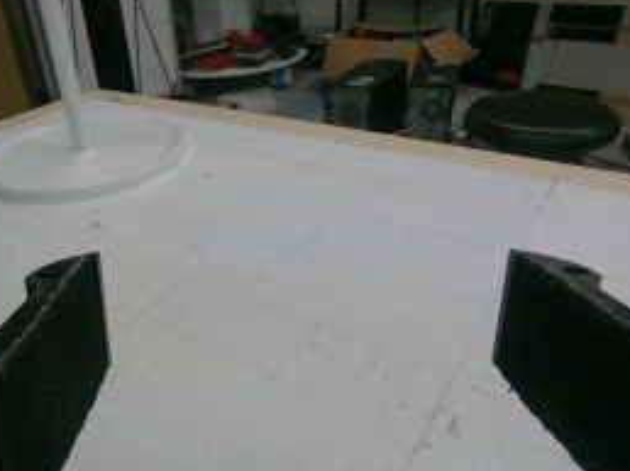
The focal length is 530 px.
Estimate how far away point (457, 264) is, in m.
0.351
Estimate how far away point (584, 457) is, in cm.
7.9
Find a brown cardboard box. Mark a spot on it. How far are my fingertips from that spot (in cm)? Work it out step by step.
Where the fingertips would meet: at (288, 293), depth ≈ 11.2 cm
Brown cardboard box: at (443, 50), depth ≈ 256.7 cm
Ahead = object depth − fingertip depth = 256.7 − 11.2 = 245.5 cm
Right of the fingertips ≈ 94.7 cm
Down from the fingertips ≈ -104.1 cm
Distance = √(ahead² + right² + down²) = √(245.5² + 94.7² + (-104.1)²) = 283.0 cm
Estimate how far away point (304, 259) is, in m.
0.369
